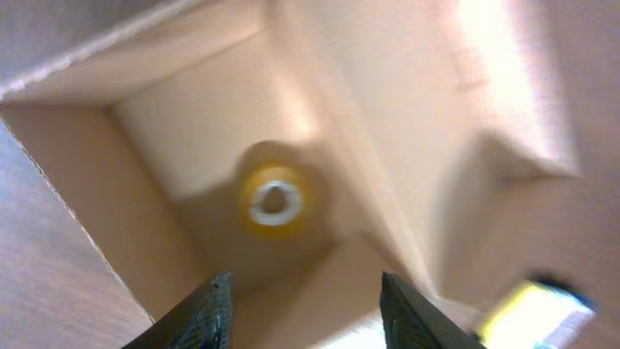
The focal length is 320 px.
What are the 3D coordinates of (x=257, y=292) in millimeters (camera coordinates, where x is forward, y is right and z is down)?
(268, -43, 101)

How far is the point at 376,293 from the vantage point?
0.198 meters

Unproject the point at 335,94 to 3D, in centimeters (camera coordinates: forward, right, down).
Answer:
(15.0, 1.4, -3.8)

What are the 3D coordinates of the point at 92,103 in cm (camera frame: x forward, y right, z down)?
(20.4, -14.0, -4.6)

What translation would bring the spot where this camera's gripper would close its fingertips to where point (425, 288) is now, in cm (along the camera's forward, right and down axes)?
(8.7, 6.9, 3.2)

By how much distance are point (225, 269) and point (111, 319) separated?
104mm

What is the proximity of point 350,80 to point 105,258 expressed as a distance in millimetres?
146

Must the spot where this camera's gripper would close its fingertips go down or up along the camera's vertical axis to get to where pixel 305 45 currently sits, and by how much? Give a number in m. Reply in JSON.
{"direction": "up", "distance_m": 0.094}

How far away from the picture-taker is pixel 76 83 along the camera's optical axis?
158 millimetres

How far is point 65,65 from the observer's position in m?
0.135

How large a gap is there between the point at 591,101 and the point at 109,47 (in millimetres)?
377

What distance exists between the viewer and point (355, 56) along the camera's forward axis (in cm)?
15.9

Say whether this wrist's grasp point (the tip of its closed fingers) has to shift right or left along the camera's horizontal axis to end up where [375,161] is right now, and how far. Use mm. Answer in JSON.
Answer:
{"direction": "right", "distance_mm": 36}

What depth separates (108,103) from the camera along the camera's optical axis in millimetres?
221

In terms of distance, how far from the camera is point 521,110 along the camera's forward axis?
21.6 centimetres

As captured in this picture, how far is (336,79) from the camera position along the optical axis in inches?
5.95

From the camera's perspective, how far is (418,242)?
18.0 cm

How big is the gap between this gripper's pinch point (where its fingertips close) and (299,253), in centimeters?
18.0

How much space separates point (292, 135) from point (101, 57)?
0.452 feet

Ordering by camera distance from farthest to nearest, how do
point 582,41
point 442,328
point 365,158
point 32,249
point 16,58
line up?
point 582,41
point 32,249
point 16,58
point 365,158
point 442,328

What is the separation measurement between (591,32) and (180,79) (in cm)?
34.6

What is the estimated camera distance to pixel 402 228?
174mm

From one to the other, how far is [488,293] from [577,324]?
0.903 feet

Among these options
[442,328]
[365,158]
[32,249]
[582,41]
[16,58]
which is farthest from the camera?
[582,41]

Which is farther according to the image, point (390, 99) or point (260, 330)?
point (260, 330)

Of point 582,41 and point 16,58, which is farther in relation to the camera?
point 582,41

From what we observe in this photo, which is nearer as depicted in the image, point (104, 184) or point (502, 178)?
point (104, 184)
